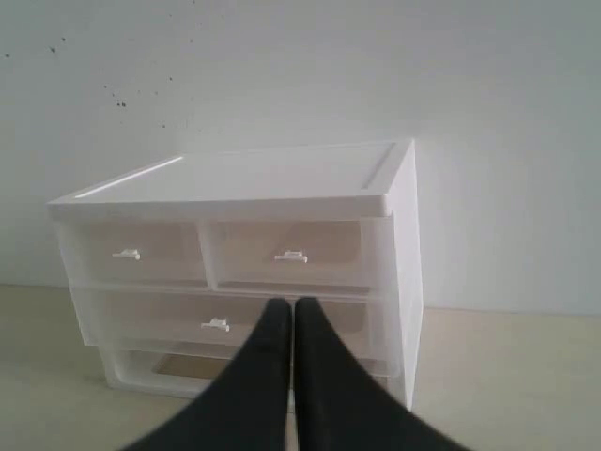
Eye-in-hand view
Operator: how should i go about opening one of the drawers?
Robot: grip the small handle on its front and pull it gently straight out.
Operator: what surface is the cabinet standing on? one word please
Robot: floor
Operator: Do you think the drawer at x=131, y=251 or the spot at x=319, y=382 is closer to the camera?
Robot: The nearer one is the spot at x=319, y=382.
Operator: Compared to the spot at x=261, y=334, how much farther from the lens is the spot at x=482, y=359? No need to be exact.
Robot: By about 43 cm.
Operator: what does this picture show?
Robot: a pale cabinet with handles on its front stands on a tan floor against a plain light wall, with dark gripper parts at the bottom of the view.
